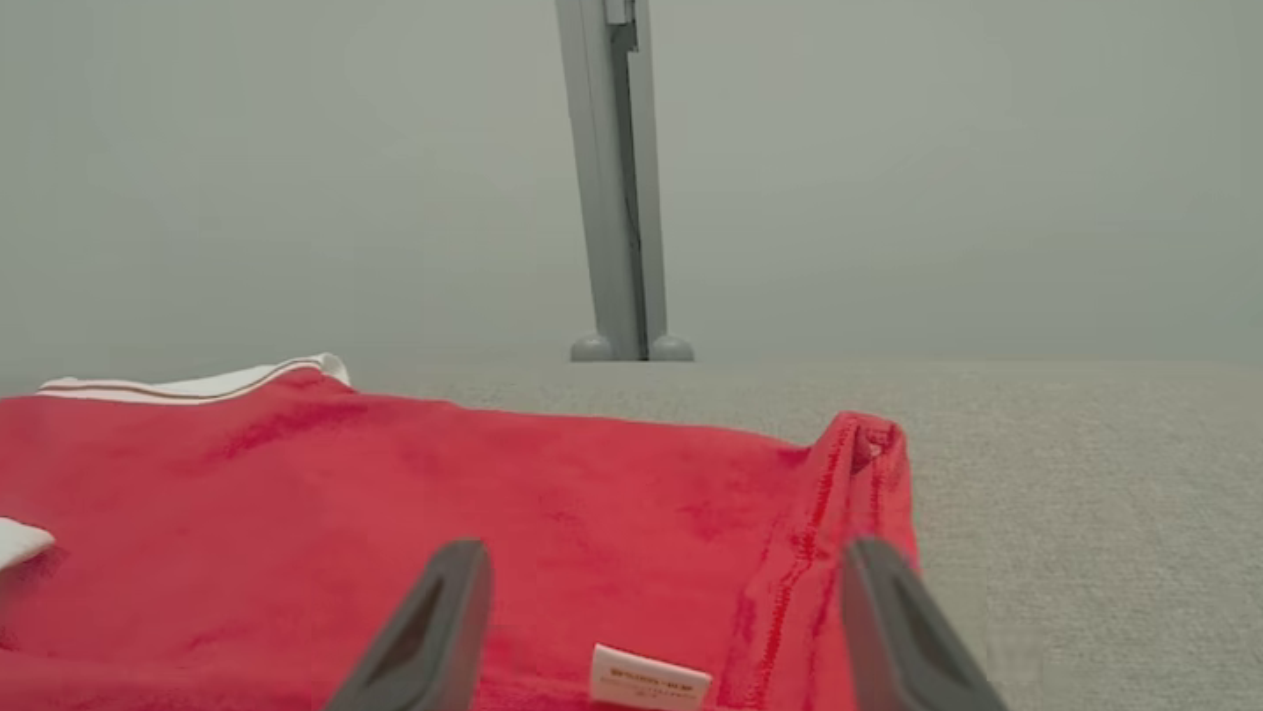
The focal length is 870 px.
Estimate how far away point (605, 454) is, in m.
0.327
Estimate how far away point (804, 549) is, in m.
0.271
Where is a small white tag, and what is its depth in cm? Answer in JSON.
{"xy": [644, 683], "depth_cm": 20.0}
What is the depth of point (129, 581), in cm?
28.8
